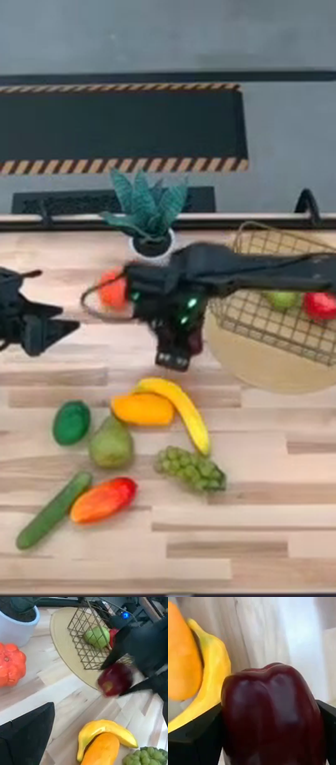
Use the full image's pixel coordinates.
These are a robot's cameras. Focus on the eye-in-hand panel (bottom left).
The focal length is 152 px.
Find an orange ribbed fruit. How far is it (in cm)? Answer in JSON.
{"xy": [1, 663], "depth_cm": 23.8}
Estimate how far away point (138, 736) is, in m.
0.468
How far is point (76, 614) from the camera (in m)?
0.563
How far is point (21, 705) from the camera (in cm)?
28.4
